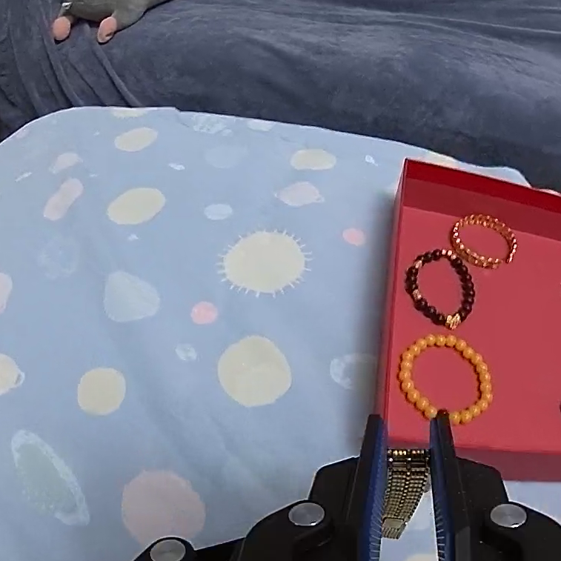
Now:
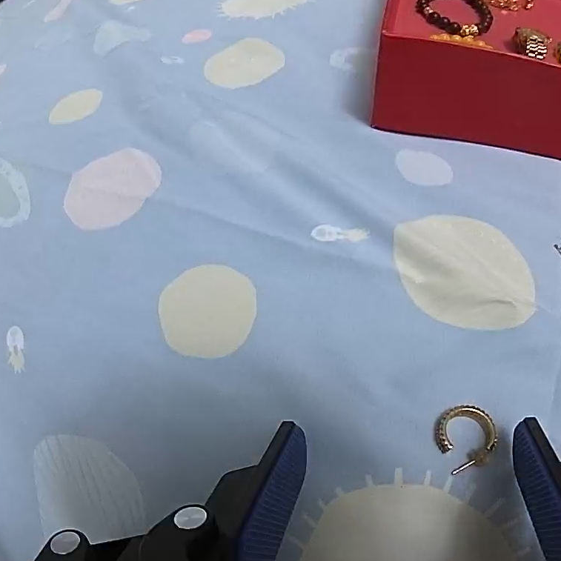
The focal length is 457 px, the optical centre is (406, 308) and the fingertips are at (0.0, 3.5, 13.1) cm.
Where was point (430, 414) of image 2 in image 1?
out of view
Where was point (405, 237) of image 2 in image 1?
out of view
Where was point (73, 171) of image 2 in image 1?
[122, 485]
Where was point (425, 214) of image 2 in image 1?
[409, 554]
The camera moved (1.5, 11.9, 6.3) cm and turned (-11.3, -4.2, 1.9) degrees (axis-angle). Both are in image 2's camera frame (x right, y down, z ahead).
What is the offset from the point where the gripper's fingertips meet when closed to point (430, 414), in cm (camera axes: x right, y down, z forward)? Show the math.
Match in image 1: out of view, so can't triangulate
Depth ≈ 13.2 cm
Right of the camera = (x - centre x) · depth / focal length = (430 - 406) · 13.2 / 457 = 0.7 cm
Down from the camera = (y - centre y) · depth / focal length = (414 - 308) · 13.2 / 457 = 3.1 cm
Offset = (right, down, depth) - fingertips = (0.7, 3.1, 13.2) - (0.0, 3.5, 13.1) = (0.7, -0.4, 0.1) cm
If I closed now, would that point be between the fingertips? yes
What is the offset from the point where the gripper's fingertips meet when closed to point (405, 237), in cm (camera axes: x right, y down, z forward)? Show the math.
Match in image 1: out of view, so can't triangulate
Depth ≈ 16.2 cm
Right of the camera = (x - centre x) · depth / focal length = (405 - 406) · 16.2 / 457 = 0.0 cm
Down from the camera = (y - centre y) · depth / focal length = (237 - 308) · 16.2 / 457 = -2.5 cm
Offset = (right, down, depth) - fingertips = (0.0, -2.5, 16.2) - (0.0, 3.5, 13.1) = (0.0, -6.0, 3.1) cm
If I closed now, would that point be between the fingertips? no
